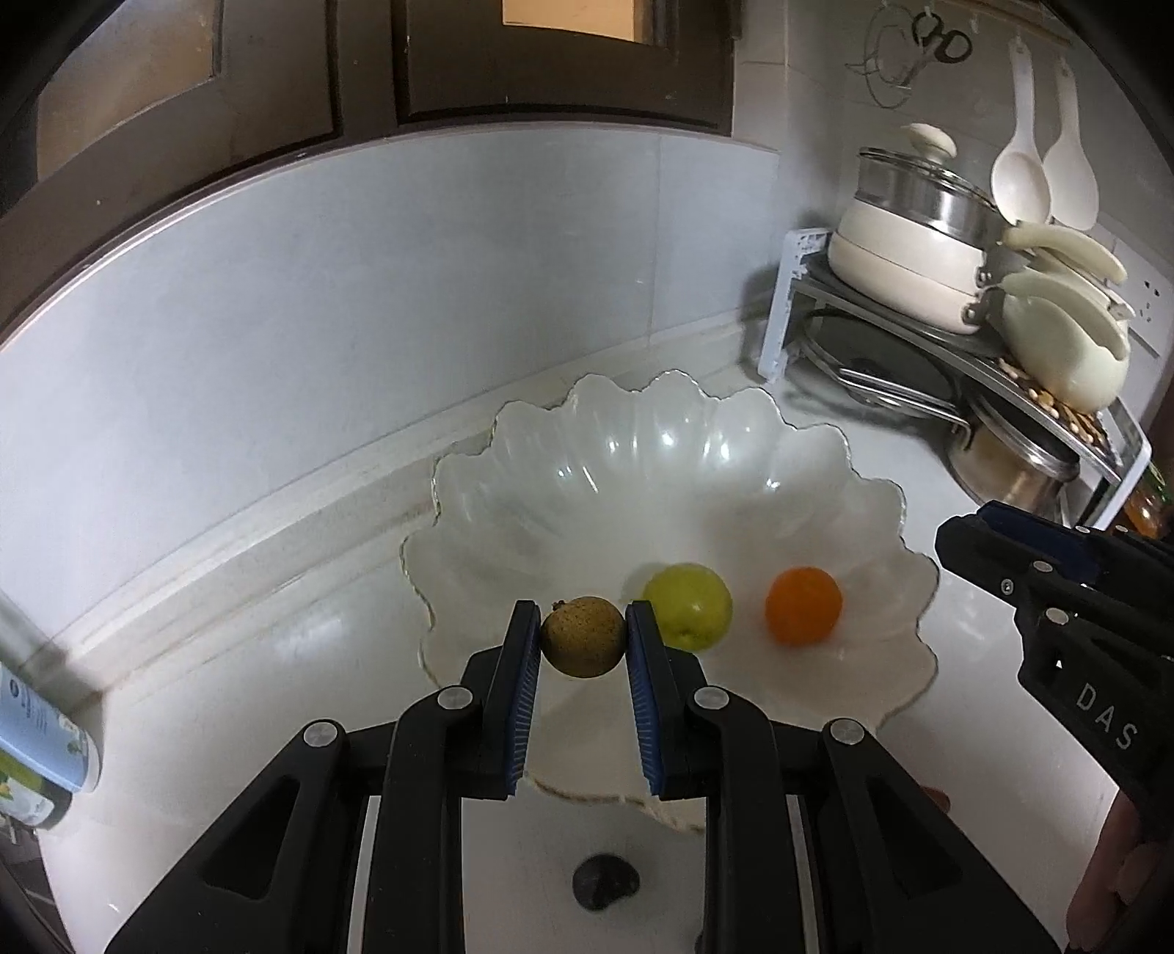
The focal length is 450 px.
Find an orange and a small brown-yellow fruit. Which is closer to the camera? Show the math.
Orange: at (805, 601), depth ≈ 21.6 cm
Small brown-yellow fruit: at (585, 634), depth ≈ 10.9 cm
Comparison: 10.9 < 21.6
Answer: small brown-yellow fruit
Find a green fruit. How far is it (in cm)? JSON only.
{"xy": [690, 601], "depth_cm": 20.7}
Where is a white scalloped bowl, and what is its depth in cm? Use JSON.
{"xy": [596, 492], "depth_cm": 30.4}
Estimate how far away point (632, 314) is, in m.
0.361
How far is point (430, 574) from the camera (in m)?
0.209
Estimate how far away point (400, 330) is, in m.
0.247
